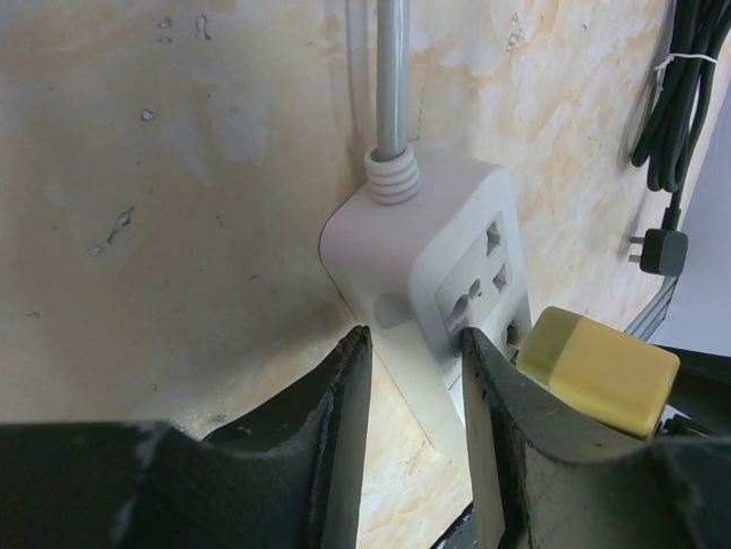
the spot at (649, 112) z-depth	30.4 cm
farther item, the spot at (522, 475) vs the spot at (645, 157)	the spot at (645, 157)
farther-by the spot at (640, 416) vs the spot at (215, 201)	2.9 cm
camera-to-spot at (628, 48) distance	24.1 cm
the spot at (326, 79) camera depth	11.7 cm
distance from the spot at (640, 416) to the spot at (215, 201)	12.9 cm
